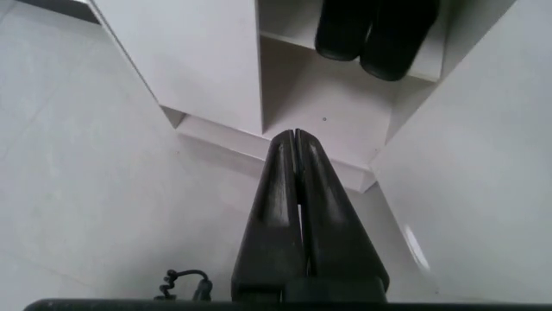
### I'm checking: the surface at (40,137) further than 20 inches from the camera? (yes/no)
Yes

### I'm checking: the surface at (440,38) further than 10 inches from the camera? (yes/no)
Yes

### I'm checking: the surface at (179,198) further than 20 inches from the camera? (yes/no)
Yes

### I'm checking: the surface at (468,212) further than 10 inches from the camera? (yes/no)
Yes

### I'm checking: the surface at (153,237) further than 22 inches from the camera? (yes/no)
Yes

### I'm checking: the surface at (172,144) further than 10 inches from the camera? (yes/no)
Yes

